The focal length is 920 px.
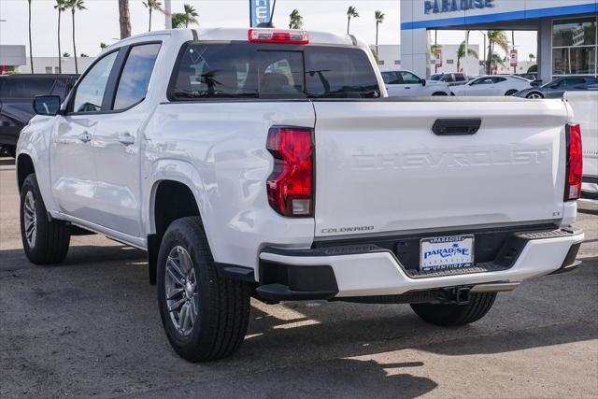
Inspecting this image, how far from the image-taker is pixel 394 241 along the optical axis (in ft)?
16.3

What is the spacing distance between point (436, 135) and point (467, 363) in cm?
154

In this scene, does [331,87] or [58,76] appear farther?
[58,76]

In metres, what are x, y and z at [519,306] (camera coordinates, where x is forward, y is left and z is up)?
(7.13, -1.72, -0.84)

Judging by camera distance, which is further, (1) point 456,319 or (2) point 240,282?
(1) point 456,319

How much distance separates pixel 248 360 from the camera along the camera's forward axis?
5.69 m

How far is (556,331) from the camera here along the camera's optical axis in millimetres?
6434

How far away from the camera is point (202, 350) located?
5.45m

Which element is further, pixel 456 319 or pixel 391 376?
pixel 456 319

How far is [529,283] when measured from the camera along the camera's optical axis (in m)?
7.98

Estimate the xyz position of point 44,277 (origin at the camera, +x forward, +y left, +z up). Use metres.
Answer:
(8.13, 2.26, -0.69)

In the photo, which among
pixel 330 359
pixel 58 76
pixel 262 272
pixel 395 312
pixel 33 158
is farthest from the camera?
pixel 58 76

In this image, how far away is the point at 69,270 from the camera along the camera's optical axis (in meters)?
8.45

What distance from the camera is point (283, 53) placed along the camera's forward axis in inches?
269

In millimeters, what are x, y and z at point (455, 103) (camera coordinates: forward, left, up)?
(5117, -873, 537)

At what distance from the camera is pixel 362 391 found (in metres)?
5.12

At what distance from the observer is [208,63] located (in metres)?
6.45

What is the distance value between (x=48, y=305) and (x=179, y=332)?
1.86m

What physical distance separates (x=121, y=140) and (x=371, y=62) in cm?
212

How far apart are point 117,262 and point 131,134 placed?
2.88 meters

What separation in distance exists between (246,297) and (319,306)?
1.81 meters

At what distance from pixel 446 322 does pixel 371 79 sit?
6.63 ft

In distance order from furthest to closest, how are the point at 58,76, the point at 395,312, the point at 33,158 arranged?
the point at 58,76 → the point at 33,158 → the point at 395,312
